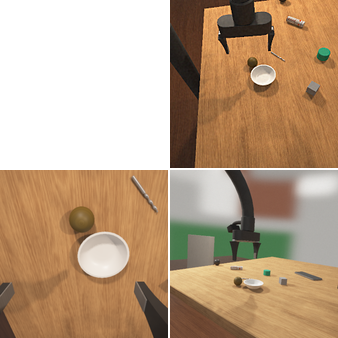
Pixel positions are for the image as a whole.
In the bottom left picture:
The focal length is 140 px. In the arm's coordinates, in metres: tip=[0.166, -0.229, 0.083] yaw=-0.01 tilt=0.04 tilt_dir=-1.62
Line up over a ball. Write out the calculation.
Ball: at (81, 219)
Spot straight below the gripper: (79, 240)
Error right in the image ≈ 0.005 m
Error up in the image ≈ 0.040 m
Image right, in the arm's axes = (cos(yaw), sin(yaw)) = (cos(-0.01), sin(-0.01)) = (1.000, -0.010)
Image up, in the arm's axes = (-sin(yaw), cos(yaw)) = (0.010, 1.000)
Move = error right × image right + error up × image up = 0.005 × (1.000, -0.010) + 0.040 × (0.010, 1.000) = (0.005, 0.040) m
Target = tip + move = (0.166, -0.229) + (0.005, 0.040) = (0.171, -0.189) m
Length of the move = √(0.005² + 0.040²) = 0.040 m
Lined up before moving (within 0.02 m)? 0.040 ≥ 0.02, so no
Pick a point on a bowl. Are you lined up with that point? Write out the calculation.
Bowl: at (103, 254)
Spot straight below the gripper: (79, 240)
Error right in the image ≈ 0.037 m
Error up in the image ≈ -0.023 m
Image right, in the arm's axes = (cos(yaw), sin(yaw)) = (cos(-0.01), sin(-0.01)) = (1.000, -0.010)
Image up, in the arm's axes = (-sin(yaw), cos(yaw)) = (0.010, 1.000)
Move = error right × image right + error up × image up = 0.037 × (1.000, -0.010) + (-0.023) × (0.010, 1.000) = (0.037, -0.023) m
Target = tip + move = (0.166, -0.229) + (0.037, -0.023) = (0.203, -0.252) m
Length of the move = √(0.037² + (-0.023)²) = 0.044 m
Lined up (within 0.02 m)? 0.044 ≥ 0.02, so no
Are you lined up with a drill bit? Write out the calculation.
Drill bit: at (143, 192)
Spot straight below the gripper: (79, 240)
Error right in the image ≈ 0.086 m
Error up in the image ≈ 0.070 m
Image right, in the arm's axes = (cos(yaw), sin(yaw)) = (cos(-0.01), sin(-0.01)) = (1.000, -0.010)
Image up, in the arm's axes = (-sin(yaw), cos(yaw)) = (0.010, 1.000)
Move = error right × image right + error up × image up = 0.086 × (1.000, -0.010) + 0.070 × (0.010, 1.000) = (0.087, 0.069) m
Target = tip + move = (0.166, -0.229) + (0.087, 0.069) = (0.253, -0.160) m
Length of the move = √(0.087² + 0.069²) = 0.111 m
Lined up (within 0.02 m)? 0.111 ≥ 0.02, so no
